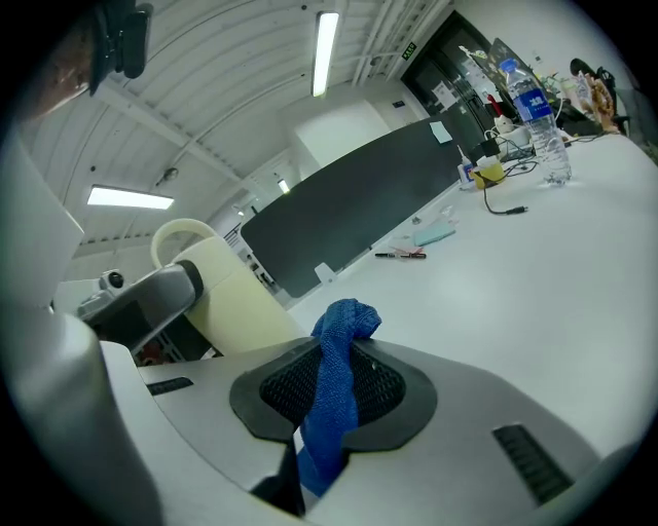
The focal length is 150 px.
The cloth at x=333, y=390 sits 8 cm from the camera.
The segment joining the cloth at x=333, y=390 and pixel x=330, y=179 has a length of 39 cm.
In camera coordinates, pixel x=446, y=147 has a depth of 39 cm.
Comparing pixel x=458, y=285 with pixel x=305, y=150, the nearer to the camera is pixel x=458, y=285.
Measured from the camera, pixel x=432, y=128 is 37 cm away.
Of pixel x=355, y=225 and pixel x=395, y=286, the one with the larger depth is pixel x=355, y=225.
